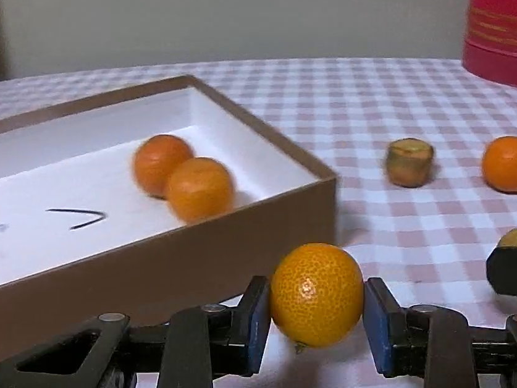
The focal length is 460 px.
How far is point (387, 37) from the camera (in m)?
0.596
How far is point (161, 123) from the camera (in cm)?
36.0
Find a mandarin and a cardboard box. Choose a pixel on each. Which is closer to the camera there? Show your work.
Mandarin: pixel (199, 192), depth ≈ 23.6 cm
Cardboard box: pixel (10, 167), depth ≈ 29.8 cm
Compare the depths: 23.6 < 29.8
Closer: mandarin
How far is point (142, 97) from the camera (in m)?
0.344
